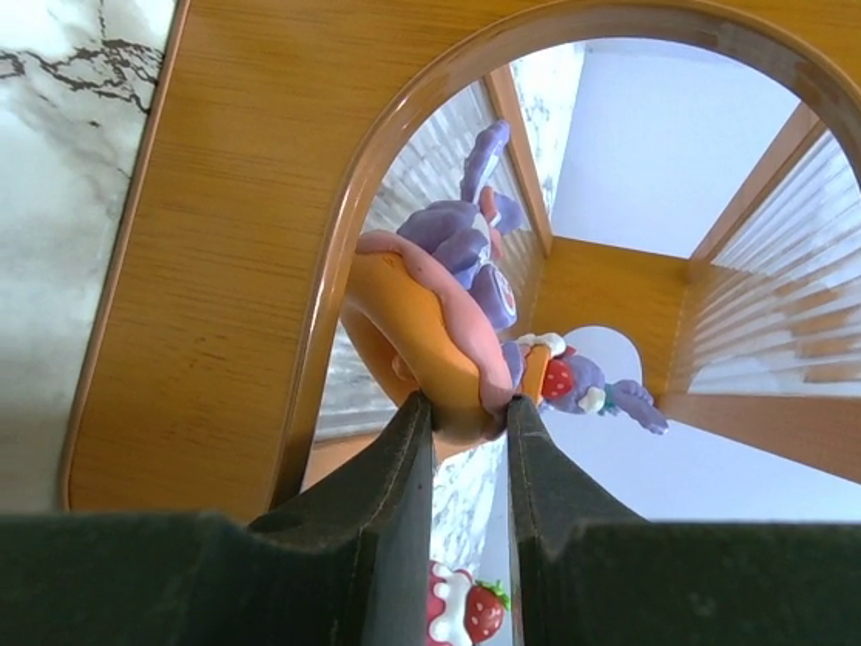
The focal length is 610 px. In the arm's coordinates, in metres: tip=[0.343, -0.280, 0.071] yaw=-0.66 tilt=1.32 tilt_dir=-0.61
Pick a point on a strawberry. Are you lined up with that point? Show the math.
Strawberry: pixel (488, 600)
Spot straight below the gripper: (472, 410)
Gap right in the image ≈ 0.001 m
Gap up in the image ≈ -0.131 m
Image right, in the arm's axes = (cos(yaw), sin(yaw)) = (cos(-0.66), sin(-0.66)) = (0.790, -0.613)
Image up, in the arm's axes = (-sin(yaw), cos(yaw)) = (0.613, 0.790)
Move = gap right × image right + gap up × image up = 0.001 × (0.790, -0.613) + (-0.131) × (0.613, 0.790) = (-0.080, -0.104) m
Target = tip + move = (0.343, -0.280) + (-0.080, -0.104) = (0.263, -0.384) m
Length of the move = √((-0.080)² + (-0.104)²) = 0.131 m
Lined up (within 0.02 m)? 0.131 ≥ 0.02, so no
